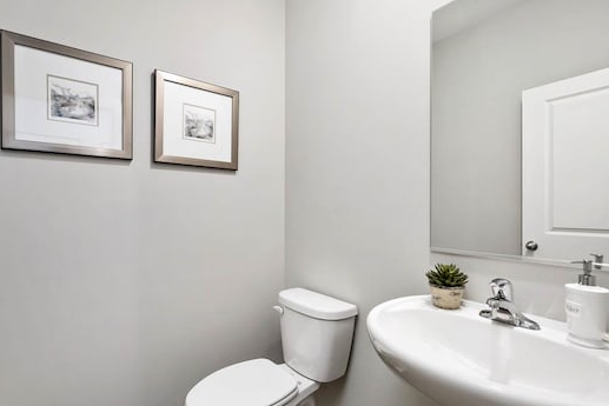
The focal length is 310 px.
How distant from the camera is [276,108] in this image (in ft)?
6.00

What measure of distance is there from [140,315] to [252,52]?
4.79 feet

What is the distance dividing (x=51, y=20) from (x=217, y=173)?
855 millimetres

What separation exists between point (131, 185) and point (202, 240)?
0.41 m

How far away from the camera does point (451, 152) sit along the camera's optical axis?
116 centimetres

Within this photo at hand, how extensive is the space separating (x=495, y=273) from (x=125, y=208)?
1.43m

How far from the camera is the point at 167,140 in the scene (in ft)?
4.66

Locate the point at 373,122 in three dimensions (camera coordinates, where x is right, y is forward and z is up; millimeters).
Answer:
(295, 1366, 342)

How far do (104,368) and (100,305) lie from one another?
28 centimetres

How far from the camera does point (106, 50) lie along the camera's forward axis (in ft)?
4.16

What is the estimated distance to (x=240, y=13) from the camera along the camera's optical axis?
168 centimetres

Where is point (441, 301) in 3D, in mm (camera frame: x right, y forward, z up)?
(435, 1004, -319)

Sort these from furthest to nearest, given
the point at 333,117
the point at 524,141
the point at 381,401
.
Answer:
1. the point at 333,117
2. the point at 381,401
3. the point at 524,141

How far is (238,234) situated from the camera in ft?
5.45

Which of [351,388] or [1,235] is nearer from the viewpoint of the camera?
[1,235]

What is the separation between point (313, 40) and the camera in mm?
1674

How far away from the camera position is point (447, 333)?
956 millimetres

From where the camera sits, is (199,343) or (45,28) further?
(199,343)

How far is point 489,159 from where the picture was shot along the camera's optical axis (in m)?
1.10

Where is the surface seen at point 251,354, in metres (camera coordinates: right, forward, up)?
(-0.30, 1.70, -0.86)

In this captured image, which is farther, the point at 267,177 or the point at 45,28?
the point at 267,177

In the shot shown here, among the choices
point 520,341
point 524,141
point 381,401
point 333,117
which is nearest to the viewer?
point 520,341

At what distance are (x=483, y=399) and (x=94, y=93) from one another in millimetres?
1565
